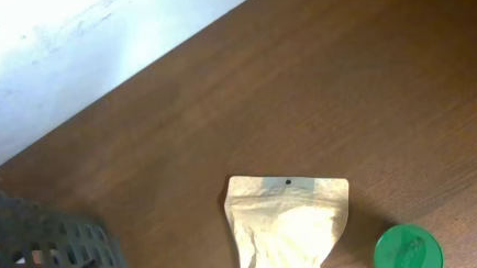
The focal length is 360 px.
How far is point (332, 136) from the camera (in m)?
0.483
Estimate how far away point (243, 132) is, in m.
0.509
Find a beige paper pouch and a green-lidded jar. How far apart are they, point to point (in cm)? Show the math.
Beige paper pouch: pixel (287, 211), depth: about 43.0 cm
Green-lidded jar: pixel (409, 259), depth: about 34.8 cm
Gap in the image plane: about 12.5 cm
Depth gap = 43.0 - 34.8 = 8.2 cm
Total distance = sqrt(gap in the image plane^2 + depth gap^2) = sqrt(12.5^2 + 8.2^2) = 14.9 cm
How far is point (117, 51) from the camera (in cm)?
51.6
